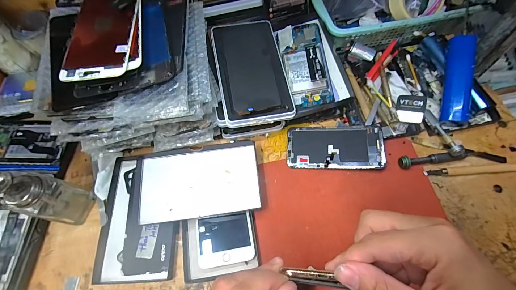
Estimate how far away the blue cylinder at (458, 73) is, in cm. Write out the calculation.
Edges: (463, 34), (454, 122)
Real size ≈ 13.1 cm
Size in pixels = √((463 - 454)² + (122 - 34)²) = 88 px
Focal length ≈ 260 px
Distance = focal length × real size / size in pixels = 260 × 13.1 / 88 = 38.7 cm
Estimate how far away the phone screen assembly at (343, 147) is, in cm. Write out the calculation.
Edges: (286, 147), (384, 147)
Real size ≈ 14.9 cm
Size in pixels = 384 - 286 = 98 px
Distance = focal length × real size / size in pixels = 260 × 14.9 / 98 = 39.5 cm
